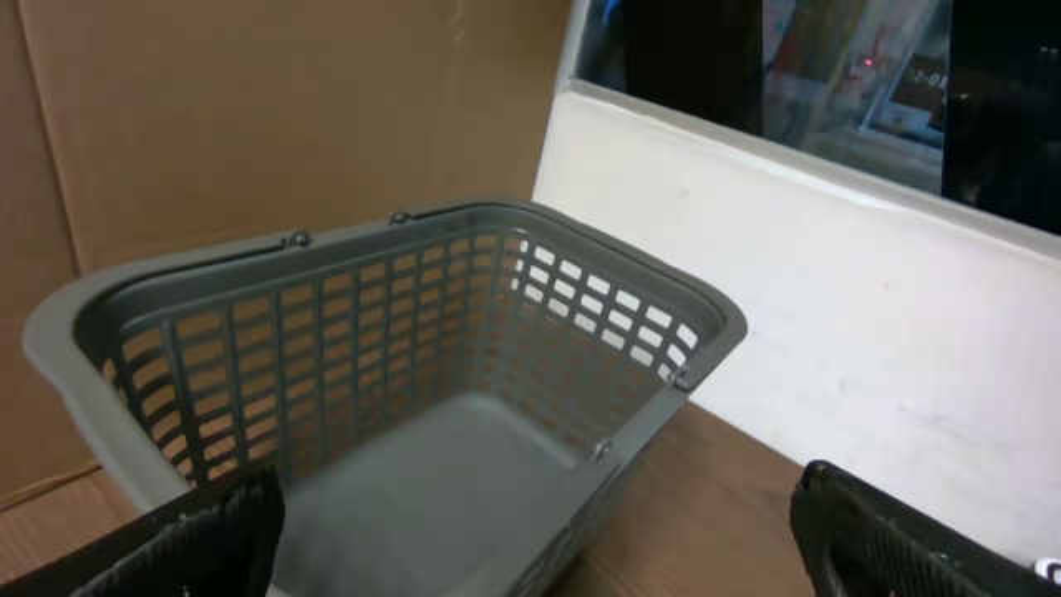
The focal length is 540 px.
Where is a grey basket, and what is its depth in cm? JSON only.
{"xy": [451, 355], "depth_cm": 62.2}
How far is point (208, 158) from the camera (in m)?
0.461
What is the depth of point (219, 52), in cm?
43.3
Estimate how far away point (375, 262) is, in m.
0.471
